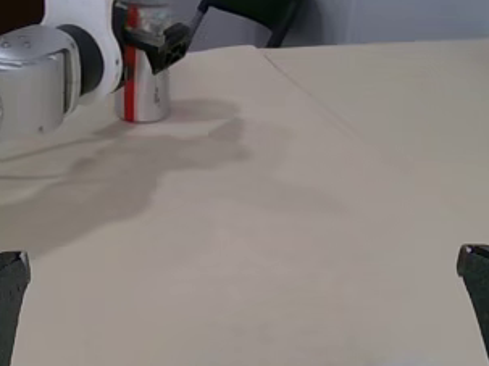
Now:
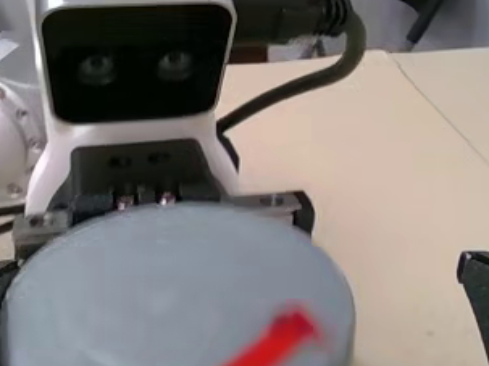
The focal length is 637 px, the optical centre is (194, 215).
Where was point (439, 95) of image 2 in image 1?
[307, 82]
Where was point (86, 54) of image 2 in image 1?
moved
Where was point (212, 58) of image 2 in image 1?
moved
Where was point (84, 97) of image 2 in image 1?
moved
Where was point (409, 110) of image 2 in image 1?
[282, 93]
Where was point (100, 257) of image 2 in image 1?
moved
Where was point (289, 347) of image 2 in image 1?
moved
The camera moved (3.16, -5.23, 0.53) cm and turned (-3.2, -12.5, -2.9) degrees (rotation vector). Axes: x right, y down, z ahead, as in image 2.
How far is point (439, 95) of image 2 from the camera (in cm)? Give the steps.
Match in image 1: (307, 82)
Lens distortion: small
Corrected for the turn = (307, 82) rotated by (3.2, 12.5, 2.9) degrees = (470, 44)
Parallax in y = 44 − 95 = -51 px
Pixels from centre = 44 − 215 = -171 px
Depth = (focal length × move down − pixels from centre × move ahead) ÷ parallax = (637 × (-5.23) − (-171) × 0.53) ÷ (-51) = (-3331.51 − (-90.63)) ÷ (-51) = -3240.88 ÷ (-51) = 63.5 cm
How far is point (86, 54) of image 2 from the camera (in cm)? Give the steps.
Match in image 1: it moved, so can't triangulate
Depth by eye ≈ 14.3 cm
